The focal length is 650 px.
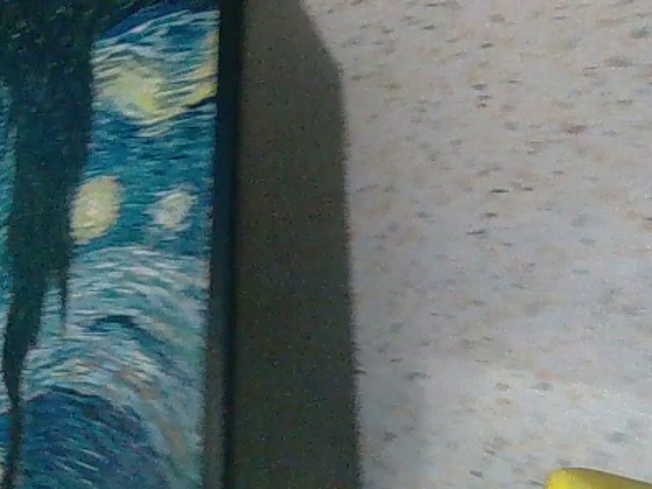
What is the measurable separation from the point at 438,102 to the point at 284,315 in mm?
104

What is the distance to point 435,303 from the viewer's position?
0.193m

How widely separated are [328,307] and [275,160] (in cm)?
4.8

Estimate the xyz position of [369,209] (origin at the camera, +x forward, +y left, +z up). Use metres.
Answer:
(0.212, -0.014, 0.011)

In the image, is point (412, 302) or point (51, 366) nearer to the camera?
point (51, 366)

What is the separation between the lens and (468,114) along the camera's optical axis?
213mm

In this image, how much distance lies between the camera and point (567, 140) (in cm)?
19.8

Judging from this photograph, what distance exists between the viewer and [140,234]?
0.133 metres

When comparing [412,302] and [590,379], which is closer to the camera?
[590,379]

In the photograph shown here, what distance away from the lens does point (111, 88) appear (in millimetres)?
152

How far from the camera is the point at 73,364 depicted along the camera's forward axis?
0.414 feet

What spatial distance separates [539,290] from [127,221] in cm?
11.4

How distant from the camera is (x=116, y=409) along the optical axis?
0.391 feet

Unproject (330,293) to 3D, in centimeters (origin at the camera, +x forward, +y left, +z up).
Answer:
(18.8, -0.1, -1.4)

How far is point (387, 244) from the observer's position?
0.674 ft

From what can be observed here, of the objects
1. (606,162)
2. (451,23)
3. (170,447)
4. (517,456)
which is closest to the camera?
(170,447)

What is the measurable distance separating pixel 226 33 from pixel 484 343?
0.353 feet

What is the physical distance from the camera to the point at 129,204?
137 mm

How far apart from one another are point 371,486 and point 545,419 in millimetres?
50

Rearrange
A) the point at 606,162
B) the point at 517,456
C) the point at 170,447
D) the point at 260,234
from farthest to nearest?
the point at 606,162 → the point at 517,456 → the point at 260,234 → the point at 170,447

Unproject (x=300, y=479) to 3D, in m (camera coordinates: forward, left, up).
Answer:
(0.146, 0.006, -0.054)

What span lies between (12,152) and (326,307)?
0.306ft

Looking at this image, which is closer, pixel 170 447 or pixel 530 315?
pixel 170 447
